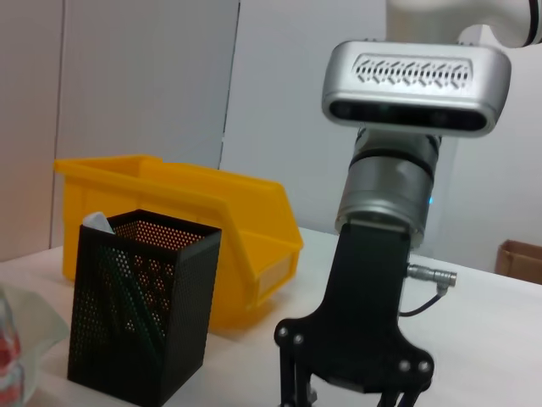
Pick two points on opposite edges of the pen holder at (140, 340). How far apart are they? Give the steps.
Physical size: about 9.6 cm
Edges: (73, 300), (209, 317)
Apparent size = sqrt((209 - 73)^2 + (317 - 300)^2) = 137 px
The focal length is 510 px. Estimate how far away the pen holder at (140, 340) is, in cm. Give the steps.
Depth = focal length * physical size / apparent size = 510 * 9.6 / 137 = 35.7 cm
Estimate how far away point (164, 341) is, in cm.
32.7
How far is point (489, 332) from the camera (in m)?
0.550
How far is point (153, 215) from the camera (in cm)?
39.3
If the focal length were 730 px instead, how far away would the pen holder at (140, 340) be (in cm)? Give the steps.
Depth = focal length * physical size / apparent size = 730 * 9.6 / 137 = 51.2 cm
